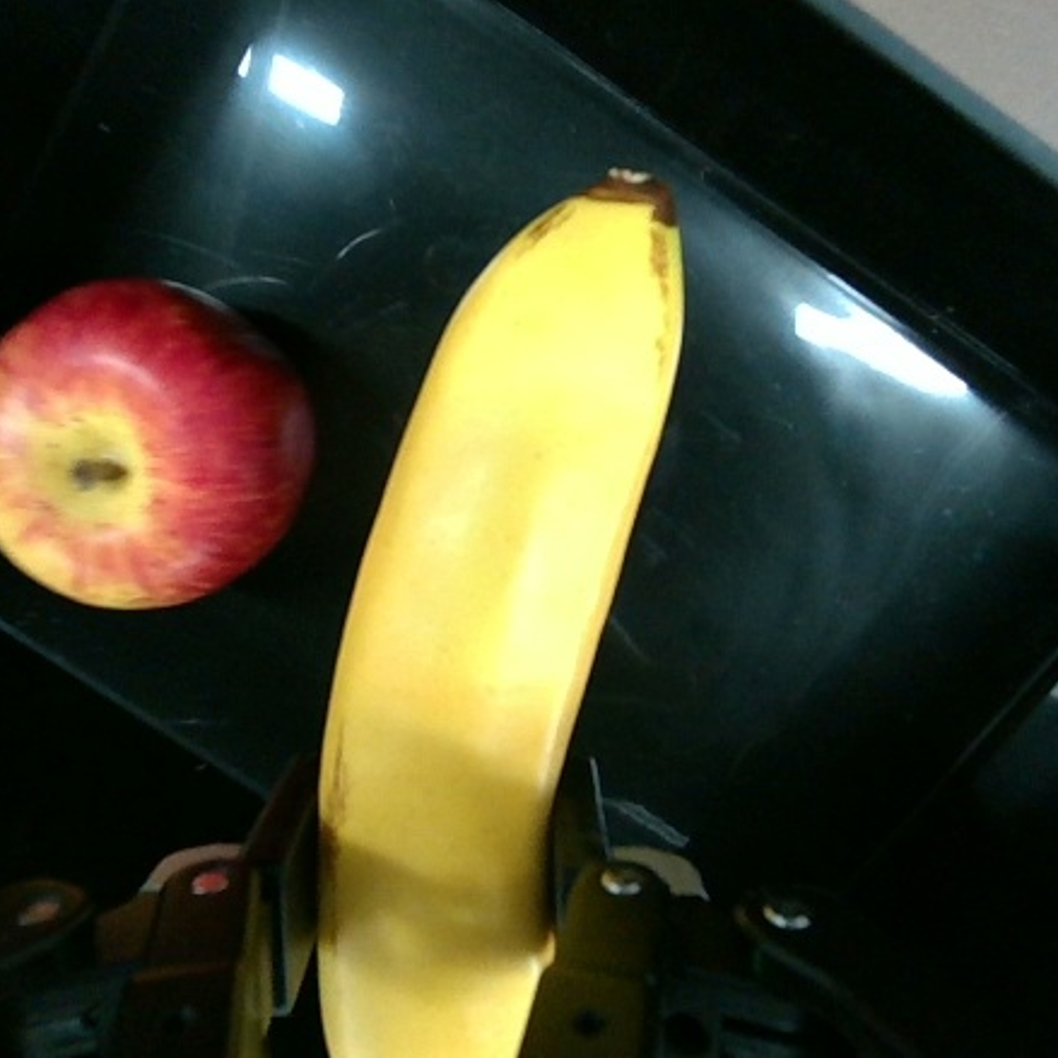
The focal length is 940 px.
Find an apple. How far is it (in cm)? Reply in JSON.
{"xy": [136, 442], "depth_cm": 19.0}
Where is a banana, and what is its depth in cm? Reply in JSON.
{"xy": [485, 625], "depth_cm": 13.0}
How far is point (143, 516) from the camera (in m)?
0.193
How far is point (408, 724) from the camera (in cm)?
13.1
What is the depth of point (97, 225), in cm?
24.7
